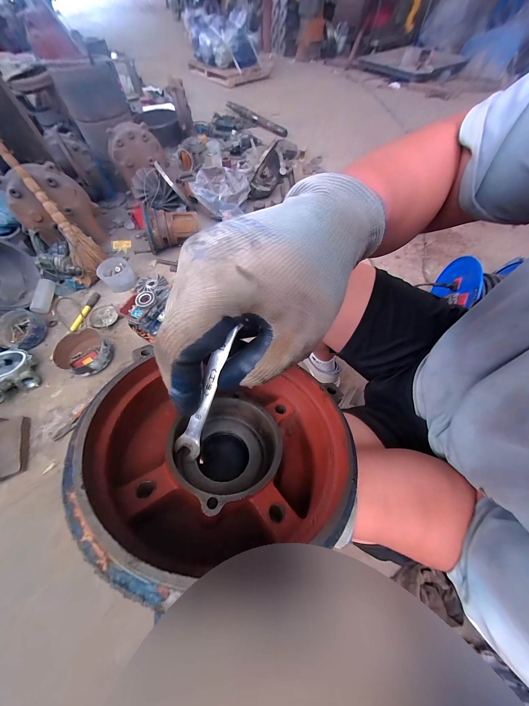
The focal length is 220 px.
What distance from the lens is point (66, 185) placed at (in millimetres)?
1091

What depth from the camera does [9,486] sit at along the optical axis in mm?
763

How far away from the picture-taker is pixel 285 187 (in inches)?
67.10

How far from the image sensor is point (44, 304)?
1122 mm

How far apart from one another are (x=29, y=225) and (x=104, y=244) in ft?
1.058

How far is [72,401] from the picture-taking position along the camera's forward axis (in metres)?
0.910

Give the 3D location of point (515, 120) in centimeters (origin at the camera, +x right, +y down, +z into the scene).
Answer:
(20.6, -19.1, 18.5)

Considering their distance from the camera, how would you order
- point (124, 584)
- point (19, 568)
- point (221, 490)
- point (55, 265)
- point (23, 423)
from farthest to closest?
1. point (55, 265)
2. point (23, 423)
3. point (19, 568)
4. point (221, 490)
5. point (124, 584)

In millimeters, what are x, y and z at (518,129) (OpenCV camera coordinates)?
(213, -187, 188)

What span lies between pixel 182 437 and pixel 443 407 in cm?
33.9

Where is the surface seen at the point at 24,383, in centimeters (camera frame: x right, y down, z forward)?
(-96.5, 12.3, 90.4)

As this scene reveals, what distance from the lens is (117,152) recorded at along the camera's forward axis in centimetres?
137.8

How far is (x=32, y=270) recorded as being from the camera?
3.909 ft

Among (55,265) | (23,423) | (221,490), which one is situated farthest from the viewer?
(55,265)

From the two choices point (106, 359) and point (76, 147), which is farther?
point (76, 147)

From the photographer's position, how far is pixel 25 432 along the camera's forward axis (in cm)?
83.7

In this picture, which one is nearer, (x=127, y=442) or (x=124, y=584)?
(x=124, y=584)

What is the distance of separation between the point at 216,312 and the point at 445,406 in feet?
1.136

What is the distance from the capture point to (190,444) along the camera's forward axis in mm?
160

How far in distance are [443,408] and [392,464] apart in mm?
114

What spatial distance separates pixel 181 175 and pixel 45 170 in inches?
37.01

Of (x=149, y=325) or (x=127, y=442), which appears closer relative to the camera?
(x=127, y=442)

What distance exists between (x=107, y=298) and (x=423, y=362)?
53.36 inches
